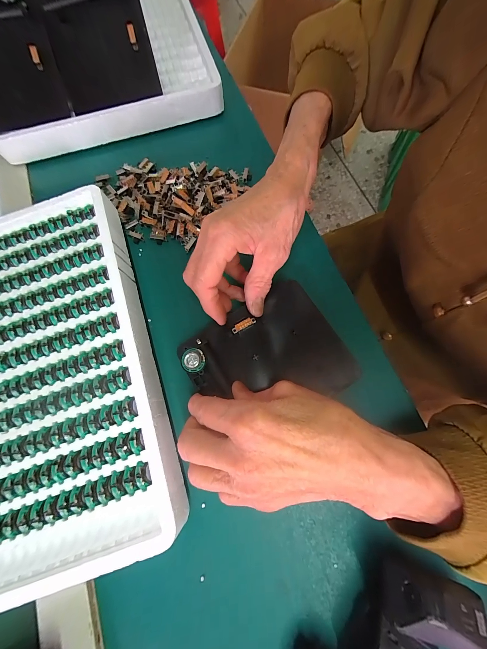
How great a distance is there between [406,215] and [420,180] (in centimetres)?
2.6

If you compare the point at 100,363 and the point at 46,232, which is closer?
the point at 100,363

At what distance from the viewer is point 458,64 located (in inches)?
6.66

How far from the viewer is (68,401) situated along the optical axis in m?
0.20

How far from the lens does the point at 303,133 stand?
198 millimetres

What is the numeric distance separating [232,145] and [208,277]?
29.4 centimetres

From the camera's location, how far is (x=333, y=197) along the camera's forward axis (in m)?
1.21

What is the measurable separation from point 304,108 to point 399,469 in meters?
0.28

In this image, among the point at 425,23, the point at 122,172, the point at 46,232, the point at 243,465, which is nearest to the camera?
the point at 243,465

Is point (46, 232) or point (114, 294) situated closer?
point (114, 294)

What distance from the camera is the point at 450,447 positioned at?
0.532ft

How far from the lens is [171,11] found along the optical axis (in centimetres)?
37.6

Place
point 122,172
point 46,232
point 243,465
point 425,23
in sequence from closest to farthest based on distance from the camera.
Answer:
point 243,465 → point 425,23 → point 46,232 → point 122,172

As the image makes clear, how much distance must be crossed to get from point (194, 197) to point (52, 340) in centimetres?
19.9

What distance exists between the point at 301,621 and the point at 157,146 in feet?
1.69

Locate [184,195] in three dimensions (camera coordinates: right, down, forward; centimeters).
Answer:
(-6.5, -14.3, 27.7)

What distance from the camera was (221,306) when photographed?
0.677 ft

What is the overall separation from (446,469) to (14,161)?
0.52 m

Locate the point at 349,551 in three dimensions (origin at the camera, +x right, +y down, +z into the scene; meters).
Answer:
(0.081, 0.175, 0.192)

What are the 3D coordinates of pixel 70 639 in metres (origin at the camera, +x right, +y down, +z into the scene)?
(-0.128, 0.233, 0.184)

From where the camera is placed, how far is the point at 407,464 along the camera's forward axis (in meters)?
0.14

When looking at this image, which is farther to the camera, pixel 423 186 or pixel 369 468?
pixel 423 186

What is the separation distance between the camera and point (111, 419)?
7.69 inches
